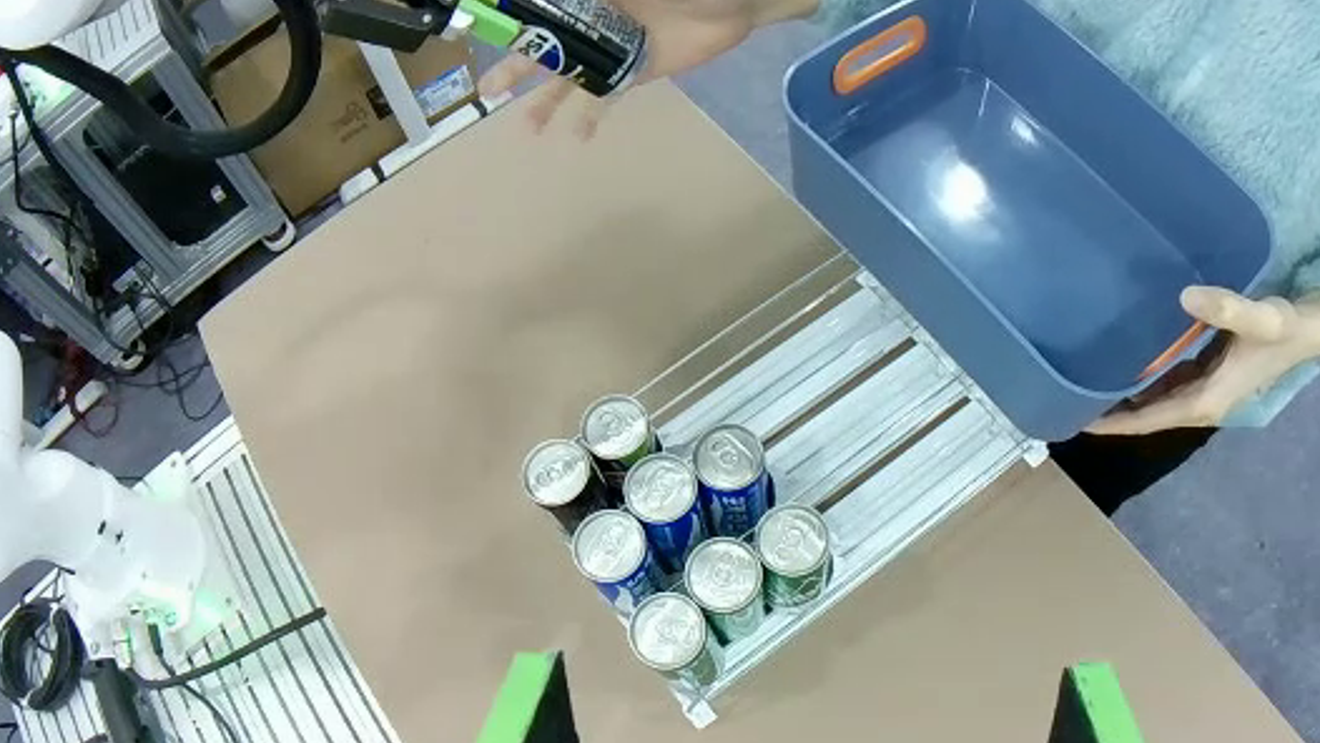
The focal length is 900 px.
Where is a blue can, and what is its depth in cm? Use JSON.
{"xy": [729, 458], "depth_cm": 63.1}
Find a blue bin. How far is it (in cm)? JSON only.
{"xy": [984, 166], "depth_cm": 61.6}
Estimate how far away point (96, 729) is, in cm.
79.5
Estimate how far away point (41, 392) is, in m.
1.744
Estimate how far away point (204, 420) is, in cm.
174.9
